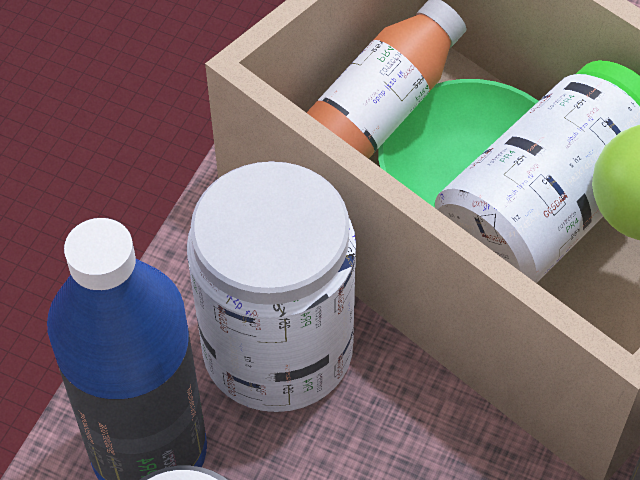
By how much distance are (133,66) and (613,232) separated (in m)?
1.234

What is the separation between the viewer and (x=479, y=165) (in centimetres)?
79.0

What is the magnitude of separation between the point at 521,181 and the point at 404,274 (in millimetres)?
82

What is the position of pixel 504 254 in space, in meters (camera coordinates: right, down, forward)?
(0.100, 0.008, 0.776)

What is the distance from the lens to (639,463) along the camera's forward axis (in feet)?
2.371

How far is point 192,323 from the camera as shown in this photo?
848 millimetres

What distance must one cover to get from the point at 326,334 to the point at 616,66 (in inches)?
9.19

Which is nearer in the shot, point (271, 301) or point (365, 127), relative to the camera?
point (271, 301)

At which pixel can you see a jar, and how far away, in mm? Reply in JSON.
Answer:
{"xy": [545, 170], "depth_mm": 778}

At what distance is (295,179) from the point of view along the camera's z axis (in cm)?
74.4

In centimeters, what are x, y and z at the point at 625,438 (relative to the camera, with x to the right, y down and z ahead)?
(16.0, 10.4, 74.9)

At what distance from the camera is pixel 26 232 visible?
1.853 meters

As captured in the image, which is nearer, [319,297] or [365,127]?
[319,297]

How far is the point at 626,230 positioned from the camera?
2.497 feet

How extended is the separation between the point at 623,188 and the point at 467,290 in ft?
0.318

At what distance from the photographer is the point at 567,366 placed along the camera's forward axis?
0.725 m

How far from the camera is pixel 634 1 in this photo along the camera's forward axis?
987 mm

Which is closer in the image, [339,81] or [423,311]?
[423,311]
